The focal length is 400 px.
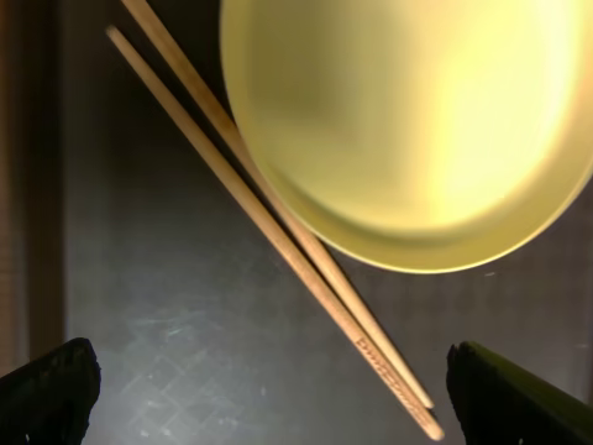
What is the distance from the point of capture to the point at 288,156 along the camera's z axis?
0.585 feet

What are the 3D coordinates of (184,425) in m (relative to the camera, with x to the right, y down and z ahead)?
(-0.052, 0.093, 0.180)

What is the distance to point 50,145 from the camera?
0.499ft

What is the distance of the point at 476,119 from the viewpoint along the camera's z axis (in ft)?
0.665

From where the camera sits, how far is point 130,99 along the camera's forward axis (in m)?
0.159

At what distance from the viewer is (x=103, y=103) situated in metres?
0.156

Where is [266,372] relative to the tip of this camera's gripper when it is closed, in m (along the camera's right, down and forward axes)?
(-0.007, 0.037, 0.093)

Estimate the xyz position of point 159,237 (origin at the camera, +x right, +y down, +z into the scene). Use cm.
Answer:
(-5.8, 0.7, 16.8)

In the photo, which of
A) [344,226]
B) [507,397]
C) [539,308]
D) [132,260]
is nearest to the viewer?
[507,397]

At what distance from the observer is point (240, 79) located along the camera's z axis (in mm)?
168

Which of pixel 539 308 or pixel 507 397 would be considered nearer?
pixel 507 397

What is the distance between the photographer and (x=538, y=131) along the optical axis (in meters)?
0.209

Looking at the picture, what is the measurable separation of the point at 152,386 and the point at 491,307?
175mm

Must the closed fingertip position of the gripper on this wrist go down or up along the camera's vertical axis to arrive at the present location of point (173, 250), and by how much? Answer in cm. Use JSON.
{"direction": "up", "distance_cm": 2.2}

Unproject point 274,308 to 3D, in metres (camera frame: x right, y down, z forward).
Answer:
(-0.010, 0.040, 0.186)

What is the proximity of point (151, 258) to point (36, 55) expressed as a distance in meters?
0.091

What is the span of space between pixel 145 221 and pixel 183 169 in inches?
1.07

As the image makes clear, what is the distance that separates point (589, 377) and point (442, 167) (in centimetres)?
15.7

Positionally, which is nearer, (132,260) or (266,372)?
(132,260)

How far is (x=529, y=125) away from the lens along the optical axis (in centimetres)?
21.0

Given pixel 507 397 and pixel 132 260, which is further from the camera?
pixel 132 260

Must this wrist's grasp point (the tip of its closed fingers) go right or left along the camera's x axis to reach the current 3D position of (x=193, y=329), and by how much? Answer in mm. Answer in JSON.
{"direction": "left", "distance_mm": 39}

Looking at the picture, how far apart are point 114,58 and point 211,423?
165 millimetres

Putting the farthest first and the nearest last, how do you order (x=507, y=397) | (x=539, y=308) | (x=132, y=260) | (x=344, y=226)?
(x=539, y=308) → (x=344, y=226) → (x=132, y=260) → (x=507, y=397)

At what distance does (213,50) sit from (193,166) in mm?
49

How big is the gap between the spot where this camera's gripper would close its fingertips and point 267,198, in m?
0.095

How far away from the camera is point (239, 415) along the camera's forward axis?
187 millimetres
